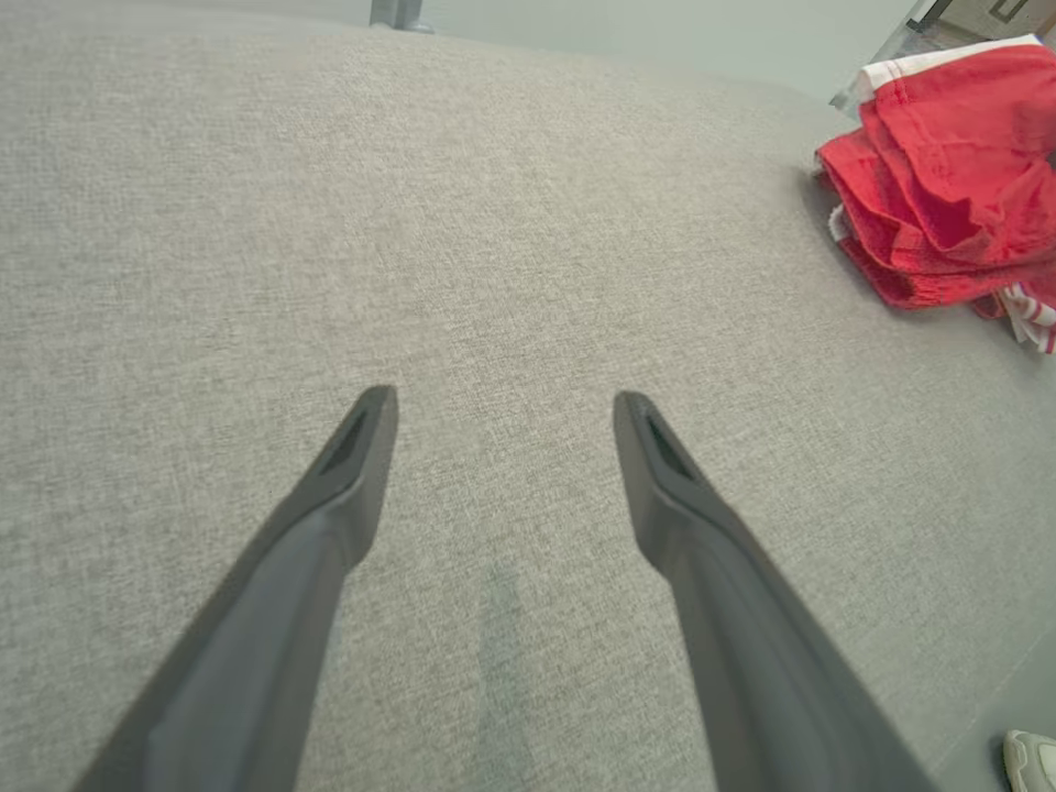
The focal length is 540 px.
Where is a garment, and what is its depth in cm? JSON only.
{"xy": [967, 187], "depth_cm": 27.9}
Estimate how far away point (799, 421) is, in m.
0.222
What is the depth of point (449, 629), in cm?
14.0
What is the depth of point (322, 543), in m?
0.072
